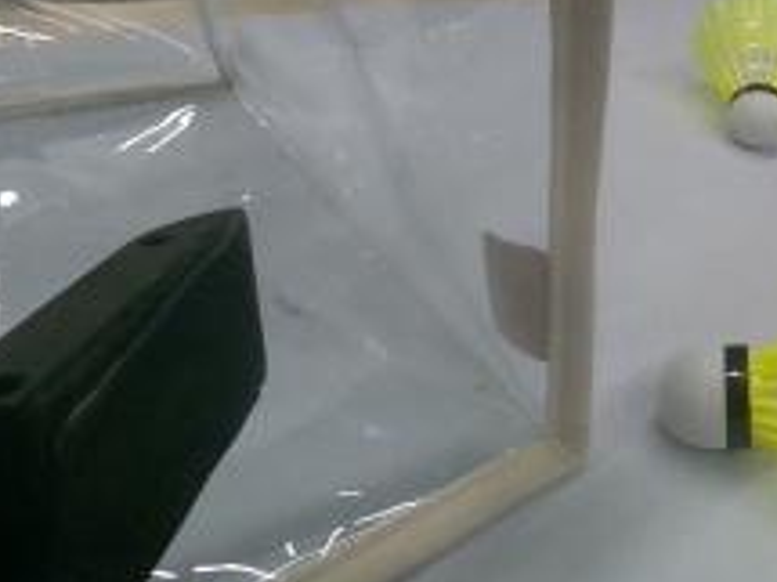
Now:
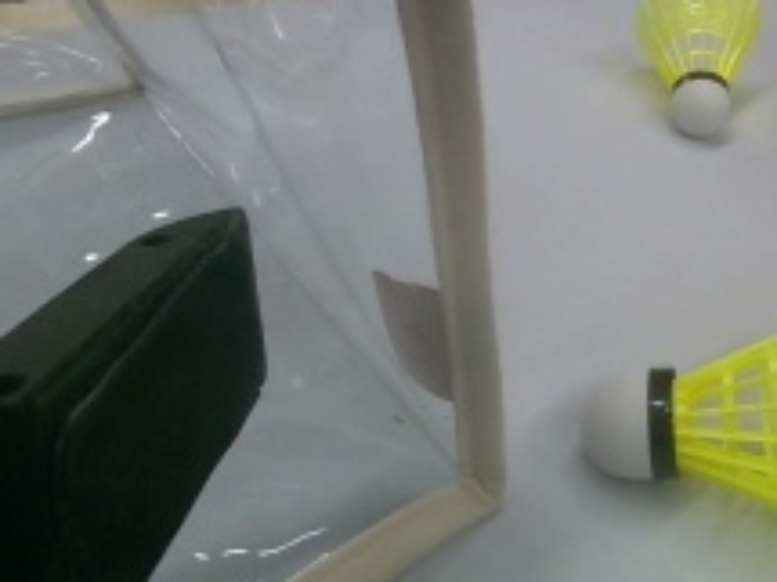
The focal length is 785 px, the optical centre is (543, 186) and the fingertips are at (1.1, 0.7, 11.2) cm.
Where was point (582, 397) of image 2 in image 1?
[659, 370]
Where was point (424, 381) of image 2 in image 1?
[520, 342]
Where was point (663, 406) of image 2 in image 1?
[739, 377]
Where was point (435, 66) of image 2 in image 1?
[574, 64]
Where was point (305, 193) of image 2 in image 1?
[414, 172]
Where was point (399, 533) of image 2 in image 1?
[485, 486]
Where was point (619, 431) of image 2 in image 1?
[696, 401]
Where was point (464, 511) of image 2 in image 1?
[548, 469]
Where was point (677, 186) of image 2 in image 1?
[735, 191]
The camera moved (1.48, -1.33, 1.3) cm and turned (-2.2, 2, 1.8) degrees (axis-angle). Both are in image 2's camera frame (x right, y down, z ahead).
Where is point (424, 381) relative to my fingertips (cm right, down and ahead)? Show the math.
Match in image 1: (520, 342)
Lens distortion: small
Without the rotation = (520, 342) rotated by (2.2, -2, -1.8) degrees = (497, 312)
Shift in x = 497 - 424 = 73 px
Pixels from centre = 497 - 543 = -46 px
Depth = (focal length × move right - pixels from centre × move ahead) / shift = (785 × 1.48 - (-46) × 1.3) / 73 = (1161.8 - (-59.8)) / 73 = 1221.6 / 73 = 16.7 cm
Right of the camera = (x - centre x) × depth / focal length = (424 - 543) × 16.7 / 785 = -2.5 cm
Down from the camera = (y - centre y) × depth / focal length = (381 - 186) × 16.7 / 785 = 4.1 cm
Offset = (right, down, depth) - fingertips = (-2.5, 4.1, 16.7) - (1.1, 0.7, 11.2) = (-3.6, 3.4, 5.5) cm
Between the fingers? no
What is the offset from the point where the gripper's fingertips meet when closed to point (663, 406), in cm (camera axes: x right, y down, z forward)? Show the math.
Match in image 1: (739, 377)
Lens distortion: small
Without the rotation = (739, 377) rotated by (2.2, -2, -1.8) degrees = (714, 338)
Shift in y = 338 - 406 = -68 px
Pixels from centre = 338 - 186 = 152 px
Depth = (focal length × move down - pixels from centre × move ahead) / shift = (785 × (-1.33) - 152 × 1.3) / (-68) = (-1044.05 - 197.6) / (-68) = -1241.65 / (-68) = 18.3 cm
Right of the camera = (x - centre x) × depth / focal length = (663 - 543) × 18.3 / 785 = 2.8 cm
Down from the camera = (y - centre y) × depth / focal length = (406 - 186) × 18.3 / 785 = 5.1 cm
Offset = (right, down, depth) - fingertips = (2.8, 5.1, 18.3) - (1.1, 0.7, 11.2) = (1.7, 4.4, 7.1) cm
Between the fingers? no
